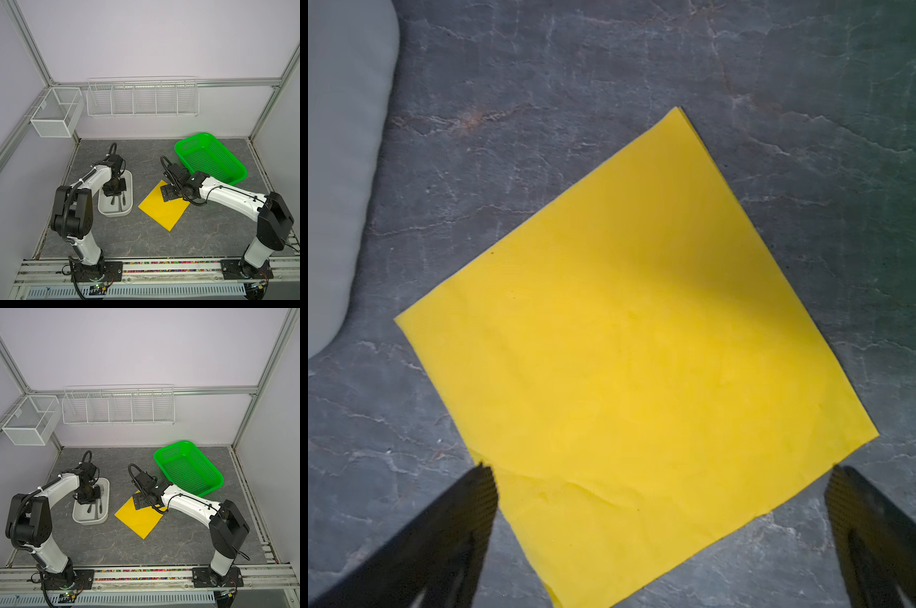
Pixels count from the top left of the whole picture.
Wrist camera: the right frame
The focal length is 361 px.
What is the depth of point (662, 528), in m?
0.200
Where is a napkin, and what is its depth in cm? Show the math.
Position in the image: (630, 350)
Endpoints: (530, 218), (728, 535)
Apparent size = sqrt((728 - 530)^2 + (535 - 218)^2) = 374 px
Physical size: about 19.9 cm
Depth = focal length * physical size / apparent size = 361 * 19.9 / 374 = 19.2 cm
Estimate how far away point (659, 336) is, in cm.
20.1
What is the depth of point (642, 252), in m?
0.202
